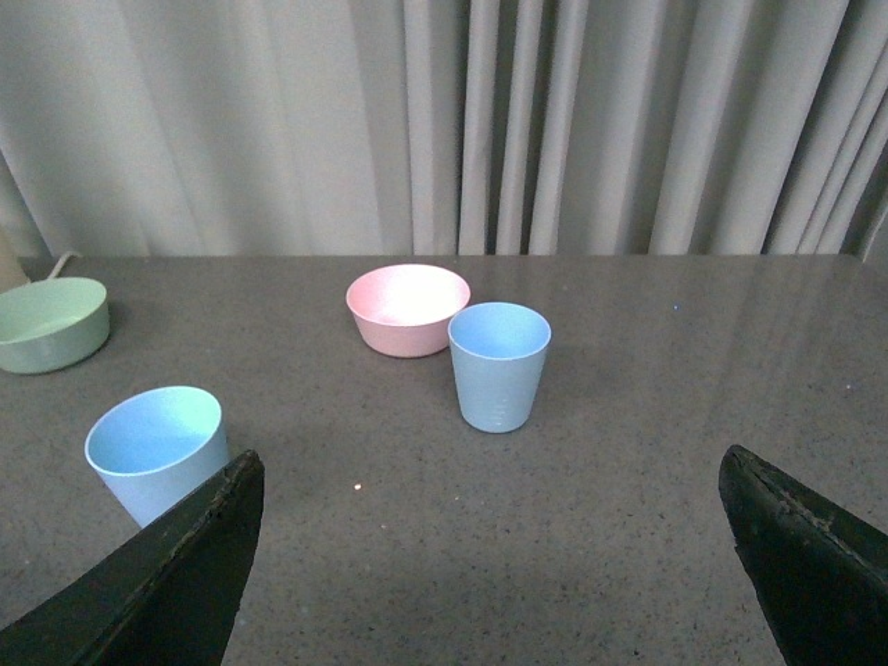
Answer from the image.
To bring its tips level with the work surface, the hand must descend 229 mm.
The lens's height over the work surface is 304 mm.
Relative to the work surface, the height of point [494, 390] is 49 mm.
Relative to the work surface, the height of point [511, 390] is 49 mm.
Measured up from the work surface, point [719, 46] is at 238 mm.
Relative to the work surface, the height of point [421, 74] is 212 mm.
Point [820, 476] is 0 mm above the work surface.
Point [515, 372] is 65 mm above the work surface.
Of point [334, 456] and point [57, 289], point [334, 456] is lower.
